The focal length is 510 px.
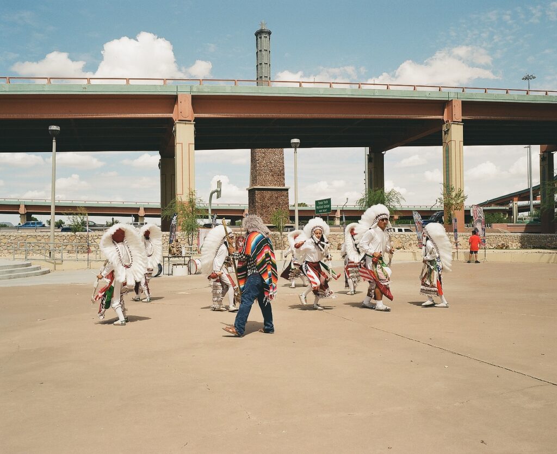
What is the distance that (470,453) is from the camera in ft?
11.3

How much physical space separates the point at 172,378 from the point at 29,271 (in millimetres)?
16286

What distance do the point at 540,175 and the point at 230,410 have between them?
192ft

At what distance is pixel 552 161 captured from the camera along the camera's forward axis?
54.5m

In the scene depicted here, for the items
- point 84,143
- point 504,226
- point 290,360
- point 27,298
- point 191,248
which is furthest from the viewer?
point 504,226

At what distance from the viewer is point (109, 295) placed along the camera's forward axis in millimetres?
8695

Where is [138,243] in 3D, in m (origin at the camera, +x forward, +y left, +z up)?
(8.94, 2.44, -0.29)

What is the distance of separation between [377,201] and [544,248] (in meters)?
14.1

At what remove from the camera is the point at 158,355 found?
631 cm

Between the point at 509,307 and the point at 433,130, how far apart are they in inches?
1265

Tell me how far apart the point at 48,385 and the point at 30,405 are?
60 centimetres

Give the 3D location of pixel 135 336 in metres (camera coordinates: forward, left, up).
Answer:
(7.60, 2.13, -1.63)

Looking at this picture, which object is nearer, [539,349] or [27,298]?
[539,349]

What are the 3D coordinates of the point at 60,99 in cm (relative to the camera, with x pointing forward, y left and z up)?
(3353, 1429, 837)

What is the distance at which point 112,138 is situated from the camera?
145ft

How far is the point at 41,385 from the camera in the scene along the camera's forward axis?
16.7 ft

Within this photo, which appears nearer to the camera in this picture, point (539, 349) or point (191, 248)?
point (539, 349)

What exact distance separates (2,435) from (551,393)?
455 cm

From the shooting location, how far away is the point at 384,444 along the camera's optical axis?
359 cm

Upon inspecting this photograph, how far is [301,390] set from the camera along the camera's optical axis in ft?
15.8

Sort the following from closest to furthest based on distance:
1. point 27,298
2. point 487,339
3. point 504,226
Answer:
point 487,339 → point 27,298 → point 504,226

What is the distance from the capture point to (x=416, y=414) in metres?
4.14

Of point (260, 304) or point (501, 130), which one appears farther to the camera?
point (501, 130)
